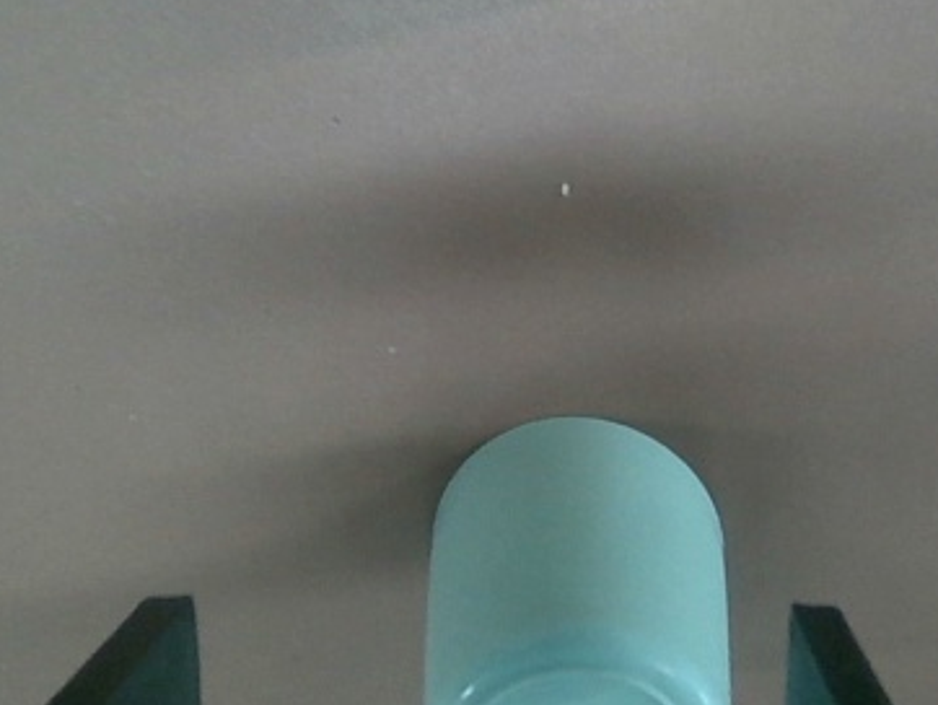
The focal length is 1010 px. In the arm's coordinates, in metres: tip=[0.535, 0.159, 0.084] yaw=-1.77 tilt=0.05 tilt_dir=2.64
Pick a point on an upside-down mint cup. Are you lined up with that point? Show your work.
Upside-down mint cup: pixel (573, 651)
Going straight down, the gripper lands at: (520, 493)
Offset right in the picture ≈ 0.012 m
Offset up in the picture ≈ -0.011 m
Picture right, in the arm's axes = (cos(yaw), sin(yaw)) = (cos(-1.77), sin(-1.77)) = (-0.198, -0.980)
Picture up, in the arm's axes = (-sin(yaw), cos(yaw)) = (0.980, -0.198)
Move = offset right * picture right + offset up * picture up = 0.012 * (-0.198, -0.980) + (-0.011) * (0.980, -0.198) = (-0.013, -0.010) m
Target = tip + move = (0.535, 0.159) + (-0.013, -0.010) = (0.522, 0.149) m
Length of the move = sqrt((-0.013)^2 + (-0.010)^2) = 0.016 m
Lined up (within 0.02 m)? 0.016 < 0.02, so yes
